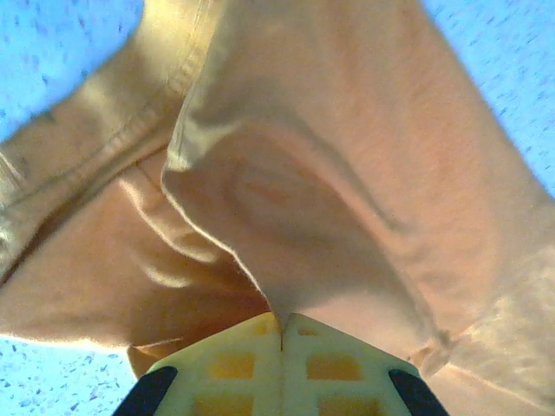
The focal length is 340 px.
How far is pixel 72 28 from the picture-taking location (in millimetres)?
117

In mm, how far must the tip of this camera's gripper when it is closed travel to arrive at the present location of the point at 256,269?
39

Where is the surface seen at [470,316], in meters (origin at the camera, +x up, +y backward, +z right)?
(-0.068, -0.208, 0.120)

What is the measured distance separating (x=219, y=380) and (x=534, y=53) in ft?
0.760

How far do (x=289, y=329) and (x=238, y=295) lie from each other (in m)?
0.080

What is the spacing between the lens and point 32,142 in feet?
0.393

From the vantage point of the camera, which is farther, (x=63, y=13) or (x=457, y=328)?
(x=457, y=328)

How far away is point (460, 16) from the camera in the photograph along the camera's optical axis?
165 millimetres

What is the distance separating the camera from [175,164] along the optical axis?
0.125 metres

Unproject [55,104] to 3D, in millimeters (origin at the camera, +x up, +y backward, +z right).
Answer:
(38, -121, -81)

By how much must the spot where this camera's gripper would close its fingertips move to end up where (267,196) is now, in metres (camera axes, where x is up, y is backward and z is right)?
(0.039, -0.050, -0.005)

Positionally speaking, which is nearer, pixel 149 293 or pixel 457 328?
pixel 149 293

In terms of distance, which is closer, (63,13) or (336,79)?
(63,13)

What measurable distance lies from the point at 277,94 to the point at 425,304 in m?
0.144

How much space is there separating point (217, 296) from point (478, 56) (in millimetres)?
180

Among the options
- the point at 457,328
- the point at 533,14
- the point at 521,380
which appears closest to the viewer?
the point at 533,14

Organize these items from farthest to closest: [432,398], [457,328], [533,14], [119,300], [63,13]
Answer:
[457,328]
[533,14]
[119,300]
[63,13]
[432,398]

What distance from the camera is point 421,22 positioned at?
153mm

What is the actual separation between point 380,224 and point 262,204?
0.065 m

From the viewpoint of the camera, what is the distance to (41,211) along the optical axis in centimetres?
12.1

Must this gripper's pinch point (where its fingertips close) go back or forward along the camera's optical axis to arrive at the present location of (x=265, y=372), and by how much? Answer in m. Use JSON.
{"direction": "back", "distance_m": 0.030}

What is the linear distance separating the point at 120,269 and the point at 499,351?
26.7 cm

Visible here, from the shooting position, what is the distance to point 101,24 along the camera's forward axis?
4.69 inches

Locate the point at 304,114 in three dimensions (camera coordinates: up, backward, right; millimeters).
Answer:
(39, -142, 11)

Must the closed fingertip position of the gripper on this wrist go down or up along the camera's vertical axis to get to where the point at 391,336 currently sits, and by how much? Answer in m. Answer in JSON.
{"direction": "down", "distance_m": 0.034}

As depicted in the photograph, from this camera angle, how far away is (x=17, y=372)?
146 mm

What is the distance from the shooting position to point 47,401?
15.5 cm
